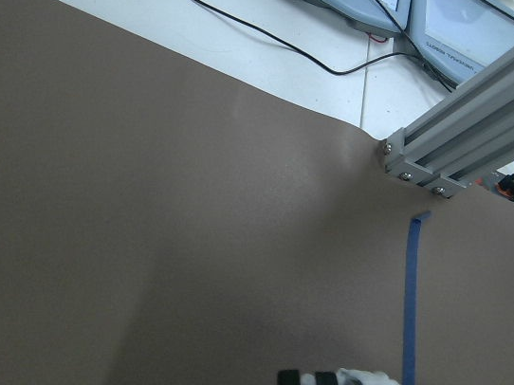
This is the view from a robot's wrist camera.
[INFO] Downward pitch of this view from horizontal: 59°
